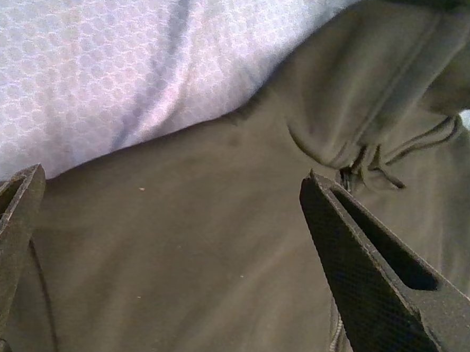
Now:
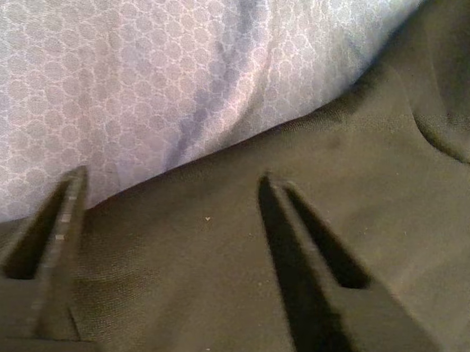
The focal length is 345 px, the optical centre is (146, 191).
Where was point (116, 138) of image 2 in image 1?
[73, 125]
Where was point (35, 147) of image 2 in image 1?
[10, 125]
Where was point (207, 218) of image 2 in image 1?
[141, 188]
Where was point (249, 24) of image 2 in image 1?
[175, 48]
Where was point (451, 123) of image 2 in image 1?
[312, 134]
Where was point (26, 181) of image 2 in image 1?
[1, 151]
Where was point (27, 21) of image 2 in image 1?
[10, 27]
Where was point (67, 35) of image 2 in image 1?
[40, 40]
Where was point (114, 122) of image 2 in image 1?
[72, 112]
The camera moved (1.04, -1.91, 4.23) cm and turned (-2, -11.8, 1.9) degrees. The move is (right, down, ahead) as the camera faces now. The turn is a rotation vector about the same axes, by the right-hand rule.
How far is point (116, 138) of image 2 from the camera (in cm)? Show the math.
Match in image 1: (73, 125)
Lens distortion: small
Corrected for the turn = (73, 125) rotated by (2, 11.8, -1.9) degrees = (143, 115)
Shift in x = 143 − 116 = 27 px
Pixels from centre = 143 − 146 = -3 px
Depth = (focal length × move right − pixels from centre × move ahead) ÷ shift = (345 × 1.04 − (-3) × 4.23) ÷ 27 = (358.8 − (-12.69)) ÷ 27 = 371.49 ÷ 27 = 13.8 cm
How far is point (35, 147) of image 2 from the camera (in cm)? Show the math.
Match in image 1: (10, 125)
Lens distortion: small
Corrected for the turn = (10, 125) rotated by (2, 11.8, -1.9) degrees = (84, 120)
Shift in x = 84 − 35 = 49 px
Pixels from centre = 84 − 146 = -62 px
Depth = (focal length × move right − pixels from centre × move ahead) ÷ shift = (345 × 1.04 − (-62) × 4.23) ÷ 49 = (358.8 − (-262.26)) ÷ 49 = 621.06 ÷ 49 = 12.7 cm
